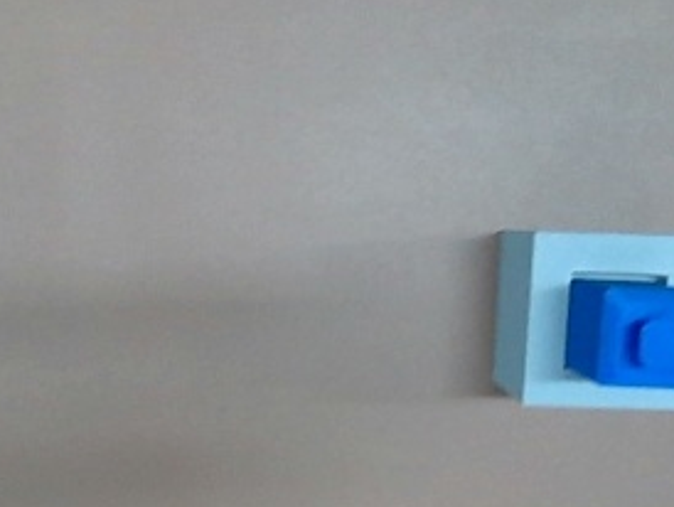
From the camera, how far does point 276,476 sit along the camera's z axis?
0.570m

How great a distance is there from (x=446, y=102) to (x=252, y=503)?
0.265m

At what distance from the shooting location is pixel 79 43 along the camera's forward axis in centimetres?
55.8

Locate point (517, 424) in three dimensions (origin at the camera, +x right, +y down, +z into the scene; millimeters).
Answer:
(110, 104, 575)

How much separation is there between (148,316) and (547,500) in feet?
0.880

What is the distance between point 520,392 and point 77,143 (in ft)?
0.950

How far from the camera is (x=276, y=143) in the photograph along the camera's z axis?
1.851 ft

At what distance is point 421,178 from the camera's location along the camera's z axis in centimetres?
56.8

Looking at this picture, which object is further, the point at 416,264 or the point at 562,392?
the point at 416,264

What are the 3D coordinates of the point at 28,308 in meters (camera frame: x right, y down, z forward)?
(-0.185, 0.033, 0.561)

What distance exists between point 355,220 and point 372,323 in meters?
0.062

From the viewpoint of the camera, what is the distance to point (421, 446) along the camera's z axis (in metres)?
0.572

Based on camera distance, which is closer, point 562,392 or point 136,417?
point 562,392

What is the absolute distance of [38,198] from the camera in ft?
1.836

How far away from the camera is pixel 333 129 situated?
56.5 centimetres

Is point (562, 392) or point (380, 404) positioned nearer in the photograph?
point (562, 392)

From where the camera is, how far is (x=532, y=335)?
0.496 metres

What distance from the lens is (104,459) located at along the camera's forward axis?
565 mm

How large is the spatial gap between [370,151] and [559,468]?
0.734 feet

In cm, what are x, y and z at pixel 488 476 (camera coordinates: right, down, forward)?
(9.3, 13.7, 57.5)

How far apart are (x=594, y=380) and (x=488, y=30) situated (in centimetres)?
21.8
